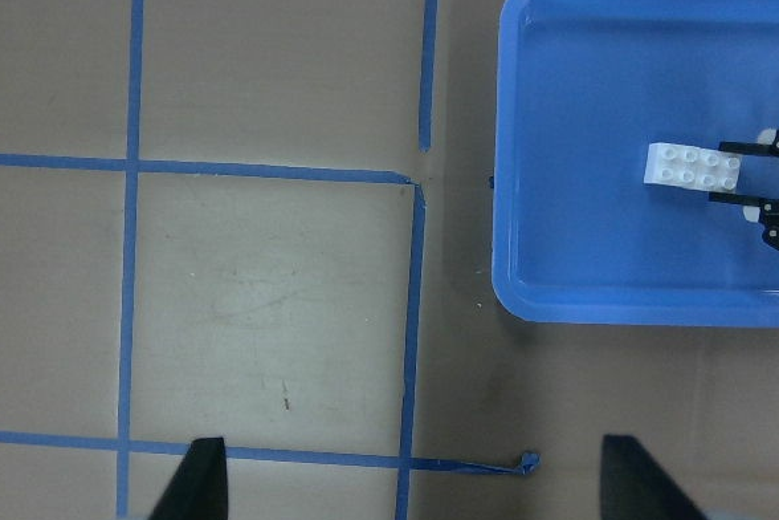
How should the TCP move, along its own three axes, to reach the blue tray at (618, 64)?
186 mm right / 146 mm up / 356 mm forward
